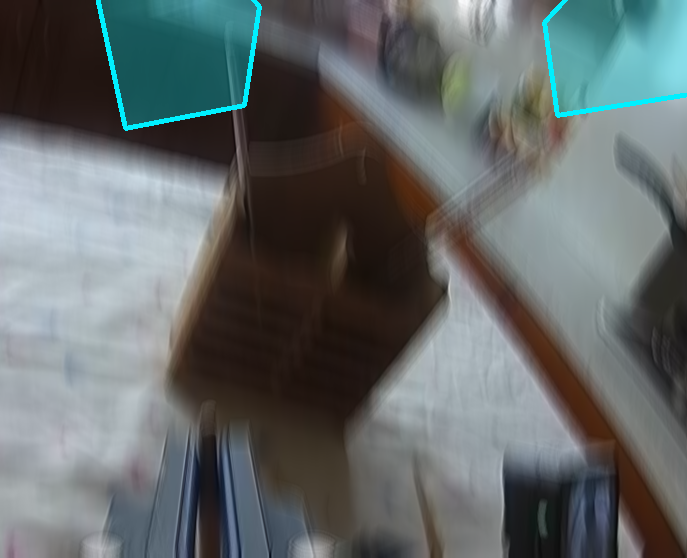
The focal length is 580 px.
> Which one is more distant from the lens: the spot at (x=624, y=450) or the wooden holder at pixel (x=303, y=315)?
The spot at (x=624, y=450)
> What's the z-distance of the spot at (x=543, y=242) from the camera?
0.958m
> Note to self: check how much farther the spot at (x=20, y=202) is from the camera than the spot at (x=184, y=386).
0.068m
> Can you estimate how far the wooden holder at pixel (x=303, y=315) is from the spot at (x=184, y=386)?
0.098m
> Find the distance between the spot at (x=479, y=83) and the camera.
1.436m
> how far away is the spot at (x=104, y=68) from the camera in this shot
1.253m
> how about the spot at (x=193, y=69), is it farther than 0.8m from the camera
Yep
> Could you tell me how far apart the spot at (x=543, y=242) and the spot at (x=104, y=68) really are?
1.058m
